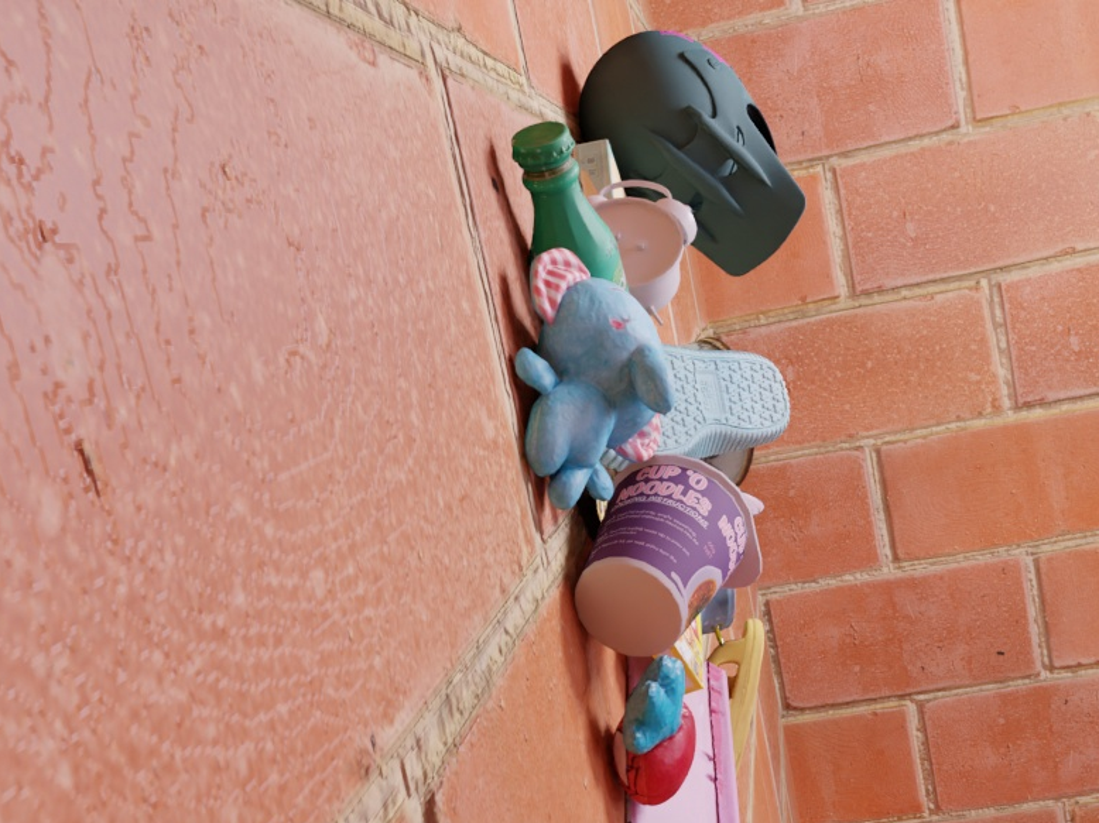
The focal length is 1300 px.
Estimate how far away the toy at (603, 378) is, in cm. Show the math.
Edges: (568, 250), (598, 501)
True size ≈ 17.6 cm
Size in pixels = √((598 - 568)² + (501 - 250)²) = 253 px
Depth = focal length · true size / size in pixels = 1300 · 17.6 / 253 = 90.4 cm
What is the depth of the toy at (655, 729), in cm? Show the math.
Edges: (656, 656), (655, 805)
True size ≈ 11.0 cm
Size in pixels = √((656 - 655)² + (805 - 656)²) = 149 px
Depth = focal length · true size / size in pixels = 1300 · 11.0 / 149 = 96.0 cm
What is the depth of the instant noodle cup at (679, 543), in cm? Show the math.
Edges: (659, 454), (659, 656)
True size ≈ 15.0 cm
Size in pixels = 656 - 454 = 202 px
Depth = focal length · true size / size in pixels = 1300 · 15.0 / 202 = 96.5 cm
